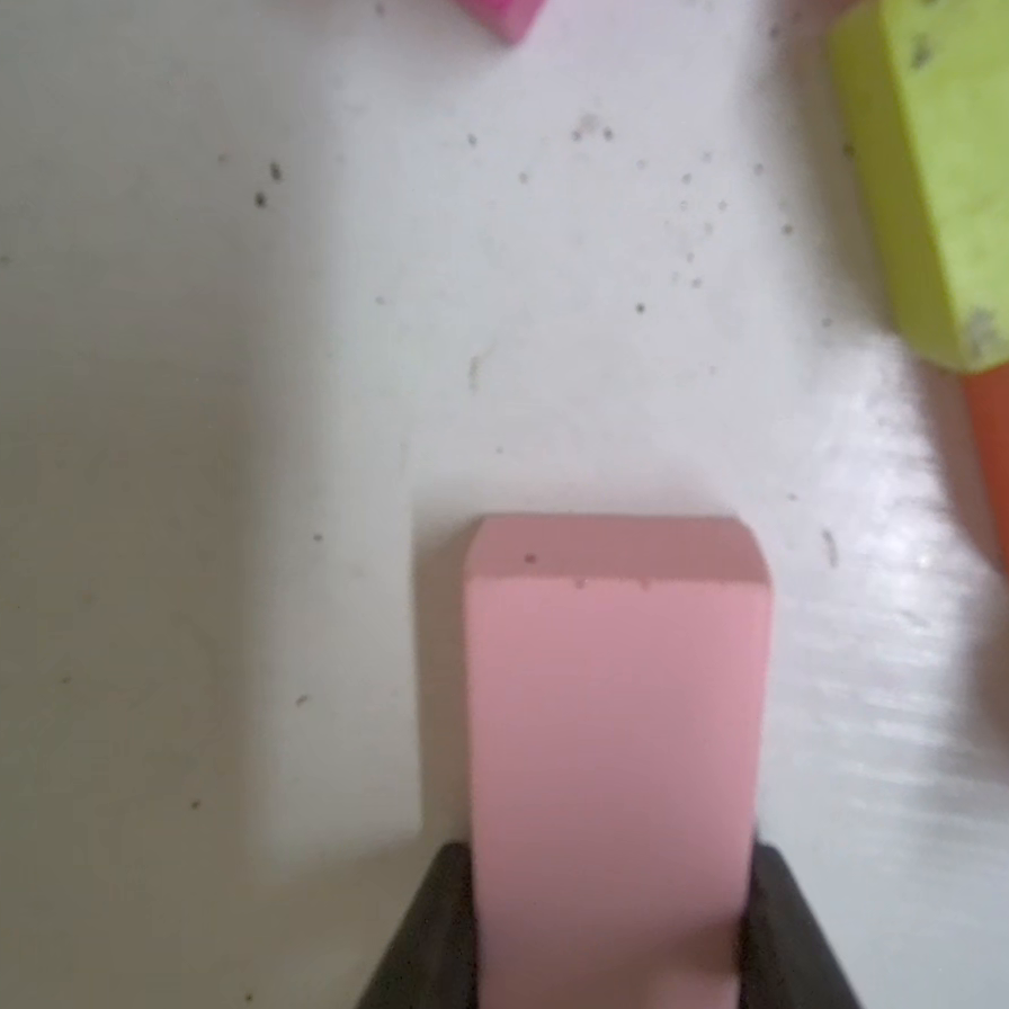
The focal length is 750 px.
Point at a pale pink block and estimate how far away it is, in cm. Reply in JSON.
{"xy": [617, 612], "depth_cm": 7.0}
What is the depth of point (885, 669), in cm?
8.9
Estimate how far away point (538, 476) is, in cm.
8.1
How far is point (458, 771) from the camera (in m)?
0.093
